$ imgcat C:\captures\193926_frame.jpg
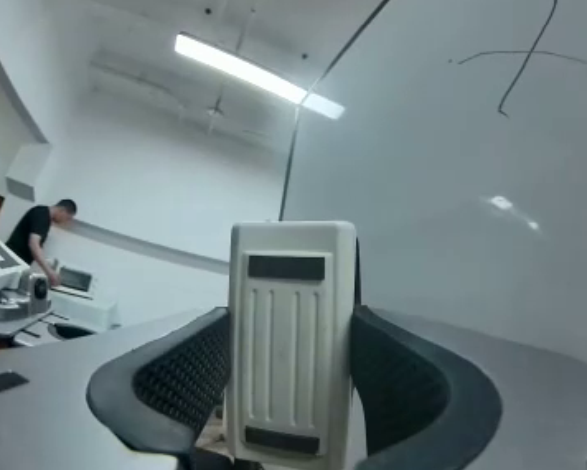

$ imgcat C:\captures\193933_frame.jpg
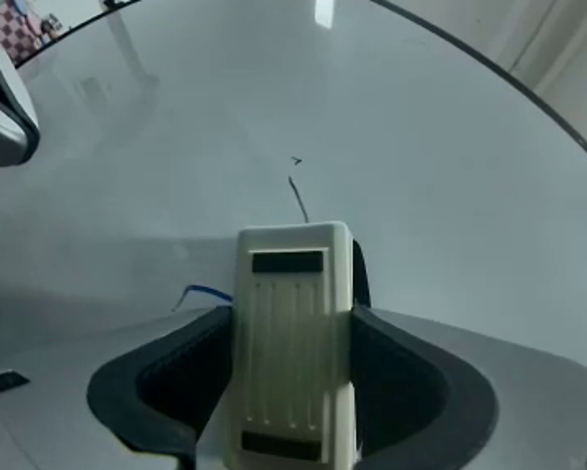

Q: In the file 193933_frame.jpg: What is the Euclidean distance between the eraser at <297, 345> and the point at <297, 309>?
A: 1.5 centimeters
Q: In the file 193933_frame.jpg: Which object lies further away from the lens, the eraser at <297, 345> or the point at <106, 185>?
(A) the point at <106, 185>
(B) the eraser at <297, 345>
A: A
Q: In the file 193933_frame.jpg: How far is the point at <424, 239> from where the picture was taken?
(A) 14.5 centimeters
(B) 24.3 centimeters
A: A
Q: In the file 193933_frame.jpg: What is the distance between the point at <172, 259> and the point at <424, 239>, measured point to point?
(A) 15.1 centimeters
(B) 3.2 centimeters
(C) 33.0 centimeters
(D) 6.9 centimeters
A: A
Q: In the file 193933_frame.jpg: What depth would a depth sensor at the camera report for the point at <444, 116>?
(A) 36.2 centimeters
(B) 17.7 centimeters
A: B
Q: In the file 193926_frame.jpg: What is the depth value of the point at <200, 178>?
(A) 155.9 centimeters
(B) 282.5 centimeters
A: B
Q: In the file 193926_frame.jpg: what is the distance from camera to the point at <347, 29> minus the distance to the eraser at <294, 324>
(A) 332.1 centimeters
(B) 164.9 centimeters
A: B
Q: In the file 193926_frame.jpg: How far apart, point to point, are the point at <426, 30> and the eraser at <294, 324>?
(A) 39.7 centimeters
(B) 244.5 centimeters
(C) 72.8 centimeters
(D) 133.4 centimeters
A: A
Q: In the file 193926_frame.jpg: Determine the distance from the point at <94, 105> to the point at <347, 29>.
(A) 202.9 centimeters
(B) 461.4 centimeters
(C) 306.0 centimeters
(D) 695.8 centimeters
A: C
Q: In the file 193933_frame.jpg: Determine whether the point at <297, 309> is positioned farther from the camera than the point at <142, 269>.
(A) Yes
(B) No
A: B
